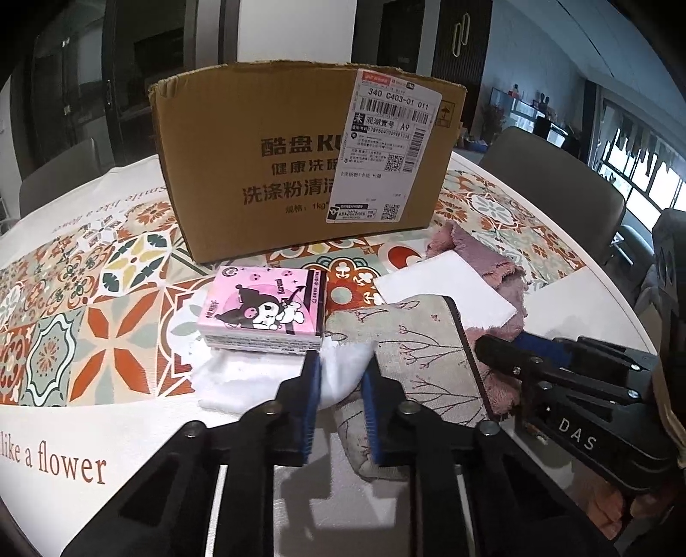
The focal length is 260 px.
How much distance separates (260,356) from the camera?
0.15 metres

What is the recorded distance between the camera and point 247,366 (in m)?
0.14

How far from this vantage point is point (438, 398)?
11.7 cm

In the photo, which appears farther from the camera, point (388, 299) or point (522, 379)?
point (388, 299)

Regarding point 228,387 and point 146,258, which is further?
point 146,258

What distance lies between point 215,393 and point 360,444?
3.22 inches

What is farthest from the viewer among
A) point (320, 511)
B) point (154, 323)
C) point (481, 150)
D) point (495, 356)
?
point (481, 150)

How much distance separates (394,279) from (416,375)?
0.09m

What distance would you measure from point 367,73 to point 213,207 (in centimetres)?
14.1

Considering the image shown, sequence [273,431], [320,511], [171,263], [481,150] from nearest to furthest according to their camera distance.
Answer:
1. [273,431]
2. [320,511]
3. [171,263]
4. [481,150]

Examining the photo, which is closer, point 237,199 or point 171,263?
point 237,199

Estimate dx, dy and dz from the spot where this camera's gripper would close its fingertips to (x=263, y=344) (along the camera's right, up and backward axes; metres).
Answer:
(-0.042, 0.005, -0.009)

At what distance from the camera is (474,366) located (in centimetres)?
12.8

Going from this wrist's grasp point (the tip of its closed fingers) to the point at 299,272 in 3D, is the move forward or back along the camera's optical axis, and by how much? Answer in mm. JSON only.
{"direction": "forward", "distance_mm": 32}

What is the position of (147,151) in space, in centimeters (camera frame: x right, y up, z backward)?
(-234.8, 171.4, -222.8)

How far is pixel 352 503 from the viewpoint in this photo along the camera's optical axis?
0.10 m

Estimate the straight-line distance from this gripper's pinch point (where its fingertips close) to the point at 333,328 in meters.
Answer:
0.02

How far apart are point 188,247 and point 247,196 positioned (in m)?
0.07

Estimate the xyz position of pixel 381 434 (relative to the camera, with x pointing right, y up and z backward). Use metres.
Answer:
(0.013, -0.043, -0.071)

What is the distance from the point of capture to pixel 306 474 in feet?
0.35

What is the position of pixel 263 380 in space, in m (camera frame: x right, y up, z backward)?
(-0.042, -0.049, -0.135)

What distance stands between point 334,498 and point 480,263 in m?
0.19

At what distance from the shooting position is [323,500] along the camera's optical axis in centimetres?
9.8

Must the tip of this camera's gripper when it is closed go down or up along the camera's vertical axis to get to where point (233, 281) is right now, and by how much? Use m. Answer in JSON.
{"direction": "up", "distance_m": 0.041}

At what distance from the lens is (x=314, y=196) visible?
191 millimetres

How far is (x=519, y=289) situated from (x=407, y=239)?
0.12 metres

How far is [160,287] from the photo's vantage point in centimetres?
18.2
